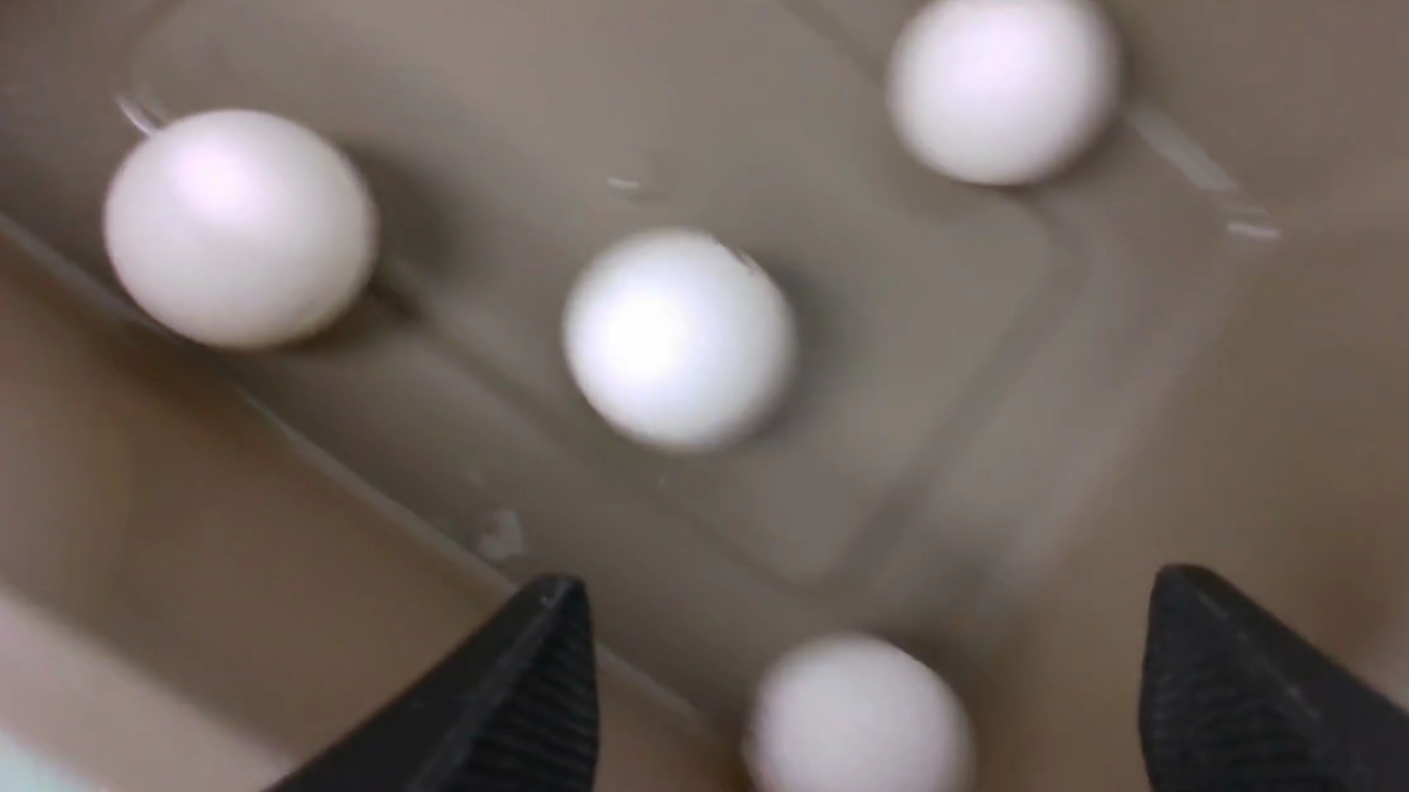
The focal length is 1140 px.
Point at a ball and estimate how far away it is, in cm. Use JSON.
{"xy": [238, 215], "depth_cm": 17.7}
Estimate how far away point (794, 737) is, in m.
0.204
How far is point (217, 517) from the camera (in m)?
0.169
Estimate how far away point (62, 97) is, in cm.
21.1
